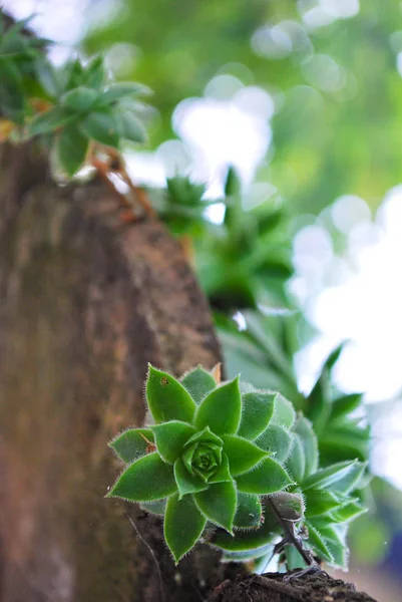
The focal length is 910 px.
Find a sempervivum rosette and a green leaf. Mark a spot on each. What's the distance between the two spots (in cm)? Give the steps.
Sempervivum rosette: at (201, 457), depth ≈ 28.8 cm
Green leaf: at (182, 525), depth ≈ 29.2 cm
Gap in the image plane ≈ 2.3 cm
Depth gap = 29.2 - 28.8 = 0.4 cm
Distance = √(gap in the image plane² + depth gap²) = √(2.3² + 0.4²) = 2.3 cm
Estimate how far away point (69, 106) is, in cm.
38.2
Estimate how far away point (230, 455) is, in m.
0.292
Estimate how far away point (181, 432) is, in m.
0.290
